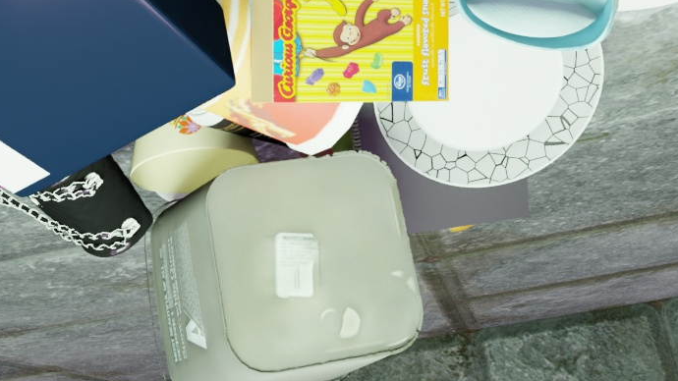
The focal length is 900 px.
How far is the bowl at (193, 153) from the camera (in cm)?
82.9
